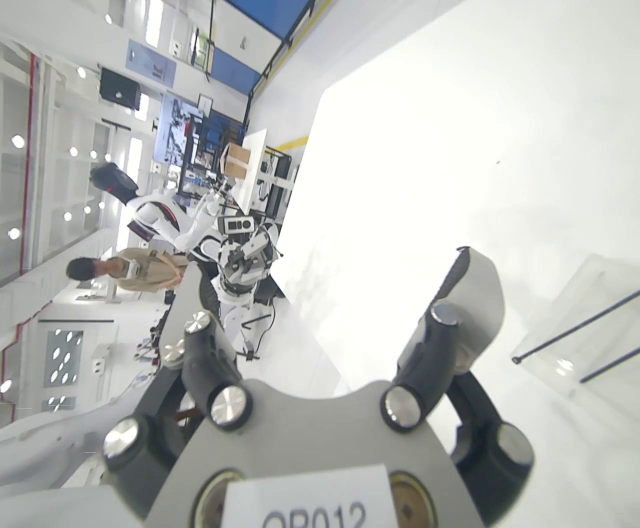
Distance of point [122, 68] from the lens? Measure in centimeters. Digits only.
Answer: 345.2
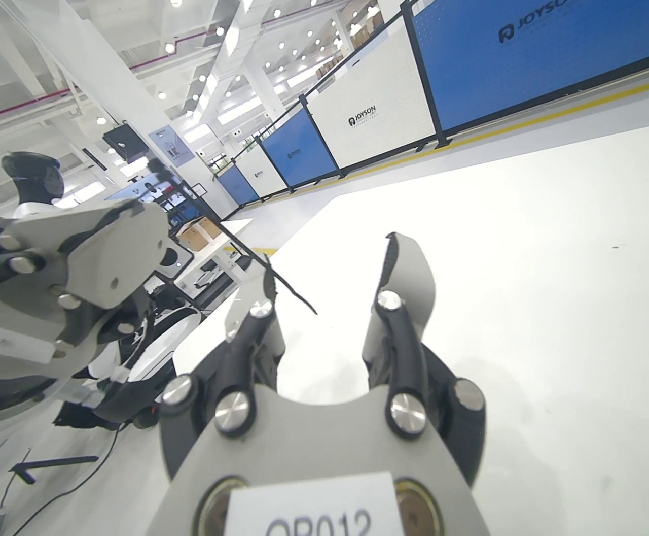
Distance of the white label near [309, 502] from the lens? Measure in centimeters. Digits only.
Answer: 4.4
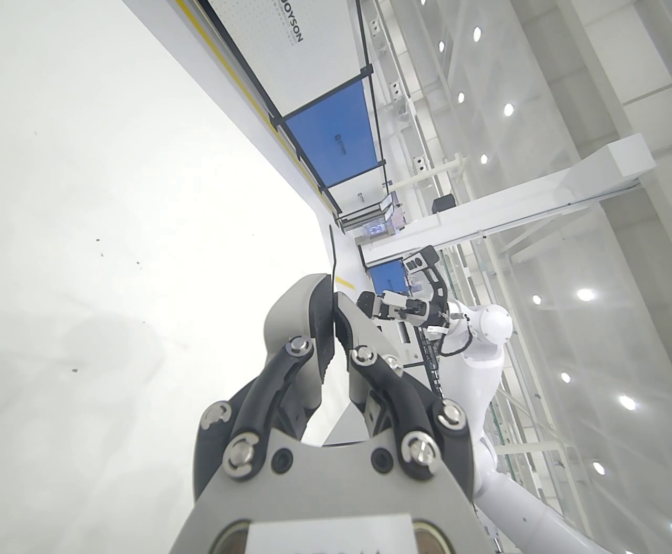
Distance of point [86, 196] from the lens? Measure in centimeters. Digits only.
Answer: 17.2
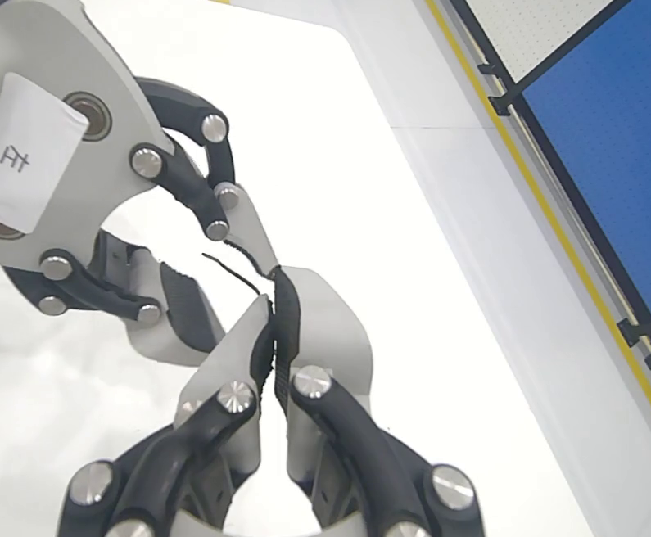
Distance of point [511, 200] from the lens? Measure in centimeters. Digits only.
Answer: 195.0
